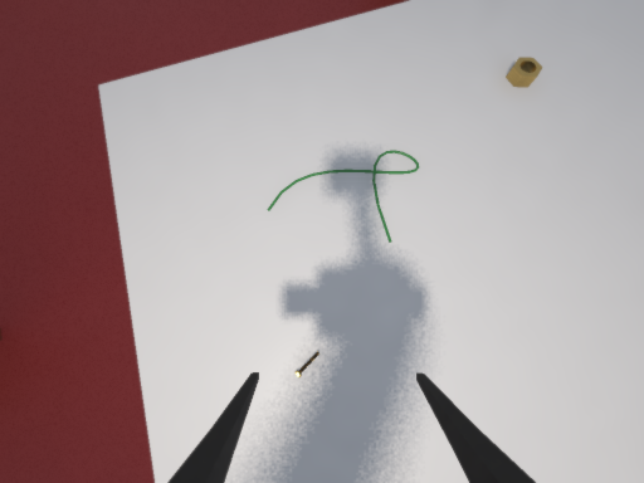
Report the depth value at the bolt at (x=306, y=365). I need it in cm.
25.8
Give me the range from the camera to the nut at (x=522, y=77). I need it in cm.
34.1
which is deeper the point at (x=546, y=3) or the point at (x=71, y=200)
point at (x=71, y=200)
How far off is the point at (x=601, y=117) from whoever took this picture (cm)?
34.0
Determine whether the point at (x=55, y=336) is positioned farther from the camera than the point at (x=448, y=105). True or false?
True.
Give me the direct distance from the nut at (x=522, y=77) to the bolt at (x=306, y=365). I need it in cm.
44.1
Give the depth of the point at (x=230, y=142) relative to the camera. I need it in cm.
33.6
